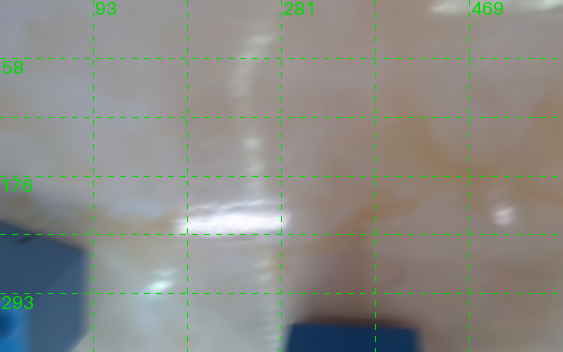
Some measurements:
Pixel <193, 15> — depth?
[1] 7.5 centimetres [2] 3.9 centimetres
[1]
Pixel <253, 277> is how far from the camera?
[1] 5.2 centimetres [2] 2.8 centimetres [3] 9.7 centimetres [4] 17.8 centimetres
[3]
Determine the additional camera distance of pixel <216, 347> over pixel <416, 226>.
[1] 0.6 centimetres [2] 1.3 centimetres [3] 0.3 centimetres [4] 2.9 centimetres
[4]
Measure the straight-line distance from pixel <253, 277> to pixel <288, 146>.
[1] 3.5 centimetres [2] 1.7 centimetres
[1]
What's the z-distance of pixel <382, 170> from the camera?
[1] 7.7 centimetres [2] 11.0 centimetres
[1]
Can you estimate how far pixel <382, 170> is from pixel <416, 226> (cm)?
1.5 centimetres
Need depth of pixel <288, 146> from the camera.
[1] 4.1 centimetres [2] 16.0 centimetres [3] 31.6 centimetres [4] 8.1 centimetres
[4]
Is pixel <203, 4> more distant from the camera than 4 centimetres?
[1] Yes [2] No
[1]
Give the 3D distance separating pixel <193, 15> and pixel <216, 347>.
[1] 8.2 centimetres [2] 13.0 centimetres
[1]
